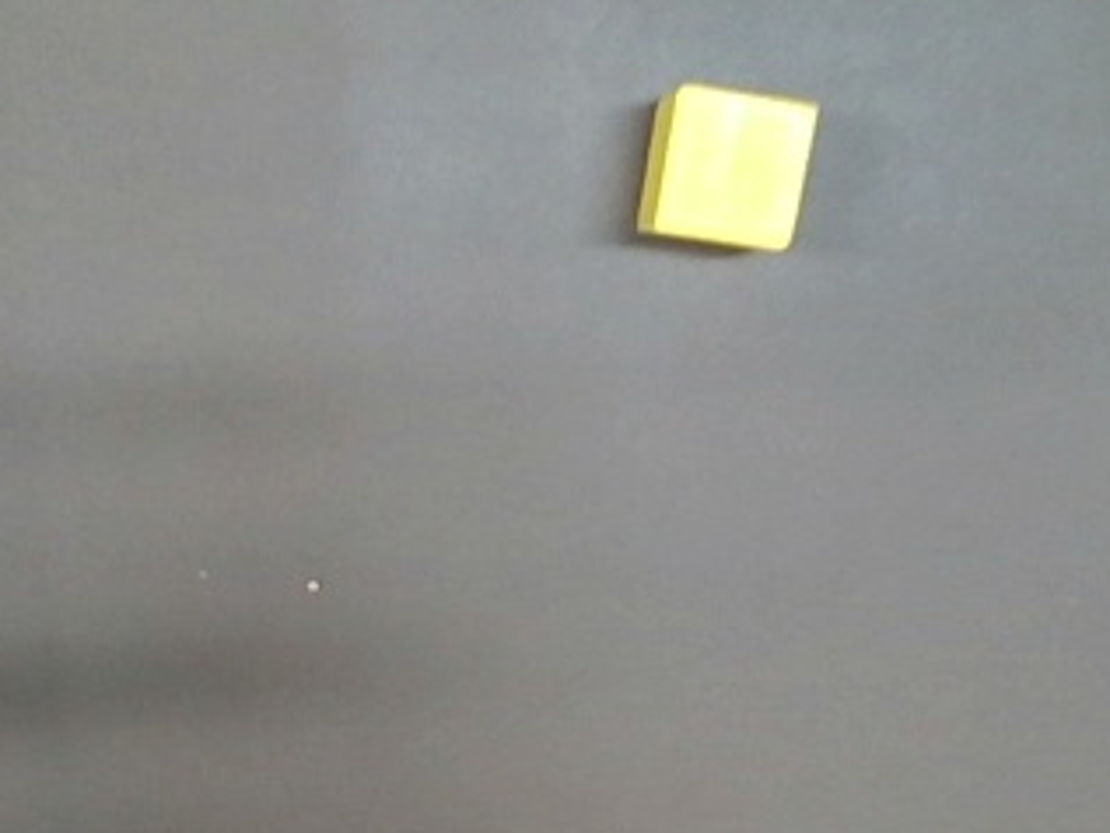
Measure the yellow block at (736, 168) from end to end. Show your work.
Physical span ≈ 5.5 cm
Endpoints: (649, 154), (804, 180)
Apparent span = √((804 - 649)² + (180 - 154)²) = 157 px
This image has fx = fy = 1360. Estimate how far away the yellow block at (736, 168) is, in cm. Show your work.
Depth = focal length · physical span / apparent span = 1360 · 5.5 / 157 = 47.6 cm
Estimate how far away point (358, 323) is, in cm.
52.7
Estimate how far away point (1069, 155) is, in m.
0.51
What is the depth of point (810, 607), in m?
0.56
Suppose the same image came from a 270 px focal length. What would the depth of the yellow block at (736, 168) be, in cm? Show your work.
Depth = focal length · physical span / apparent span = 270 · 5.5 / 157 = 9.5 cm
